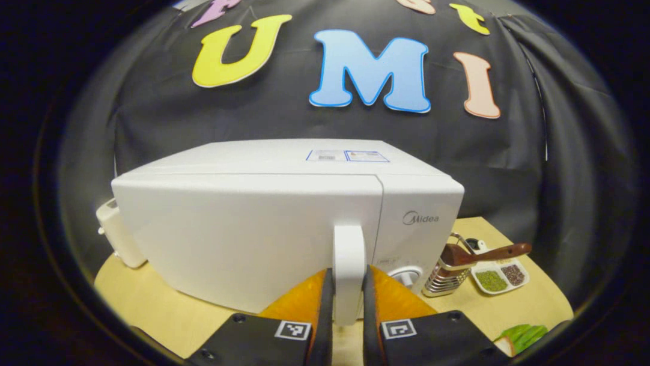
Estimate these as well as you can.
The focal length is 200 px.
the spot at pixel (292, 326) vs the spot at pixel (348, 211), which is further away
Options: the spot at pixel (292, 326) | the spot at pixel (348, 211)
the spot at pixel (348, 211)
What depth does the camera see the spot at pixel (386, 176) at?
Options: 9 cm | 14 cm
14 cm
How much distance lies between the spot at pixel (339, 219) and the spot at pixel (386, 176), point to point?
Options: 5 cm | 3 cm | 11 cm | 1 cm
5 cm
From the camera, how far is the spot at pixel (339, 219)?
Options: 14 cm | 25 cm
14 cm
Is the spot at pixel (453, 104) more remote from the camera than the spot at pixel (439, 191)?
Options: Yes | No
Yes
distance camera the spot at pixel (446, 154)
Options: 150 cm | 49 cm | 86 cm
49 cm
